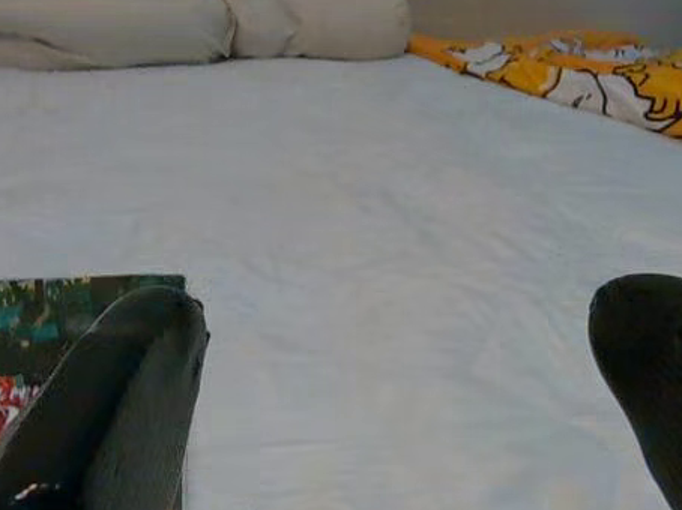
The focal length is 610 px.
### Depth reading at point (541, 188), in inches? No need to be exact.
Around 26 inches

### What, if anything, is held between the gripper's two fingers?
Nothing; the gripper is open

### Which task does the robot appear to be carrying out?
Unclear; perhaps handling items on a bed

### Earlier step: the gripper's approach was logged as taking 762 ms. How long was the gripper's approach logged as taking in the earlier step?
762 ms

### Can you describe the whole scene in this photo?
Two dark gripper fingers reach in from the bottom corners over a broad, pale, slightly wrinkled sheet. Beige cushions or pillows lie along the top left, and an orange and white cloth with black cartoon-like outlines is at the top right. A dark, multicoloured flat-edged item is partly visible behind the left finger.

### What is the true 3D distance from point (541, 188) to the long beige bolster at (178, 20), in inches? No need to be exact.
Around 28 inches

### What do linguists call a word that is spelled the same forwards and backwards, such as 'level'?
A word that reads the same in both directions is called a palindrome.

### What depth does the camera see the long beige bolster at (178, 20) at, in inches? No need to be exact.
Around 41 inches

